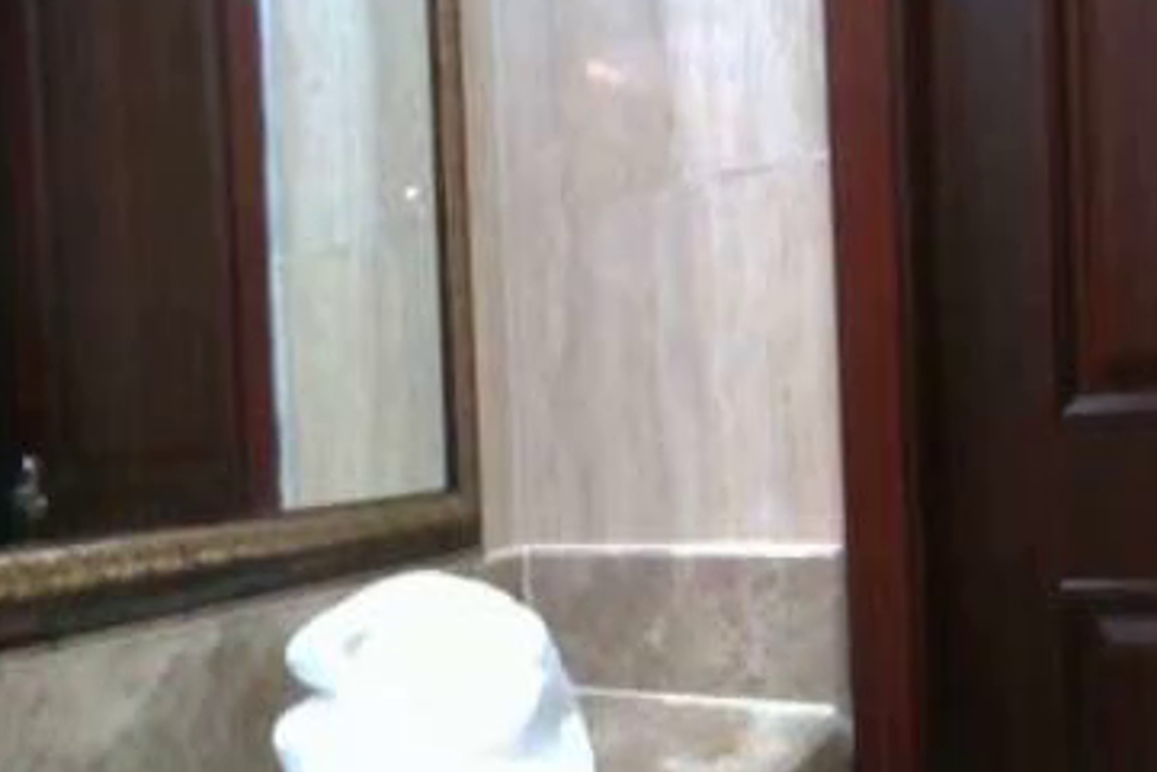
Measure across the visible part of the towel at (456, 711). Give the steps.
True size ≈ 23.6 cm
Edges: (290, 672), (592, 743)
Apparent size = √((592 − 290)² + (743 − 672)²) = 310 px
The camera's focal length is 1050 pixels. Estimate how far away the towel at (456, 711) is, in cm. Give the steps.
Depth = focal length × true size ÷ apparent size = 1050 × 23.6 ÷ 310 = 79.9 cm
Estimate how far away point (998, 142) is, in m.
1.03
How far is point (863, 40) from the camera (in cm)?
96.7
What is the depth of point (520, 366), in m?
1.16
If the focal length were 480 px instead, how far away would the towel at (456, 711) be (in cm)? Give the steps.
Depth = focal length × true size ÷ apparent size = 480 × 23.6 ÷ 310 = 36.5 cm
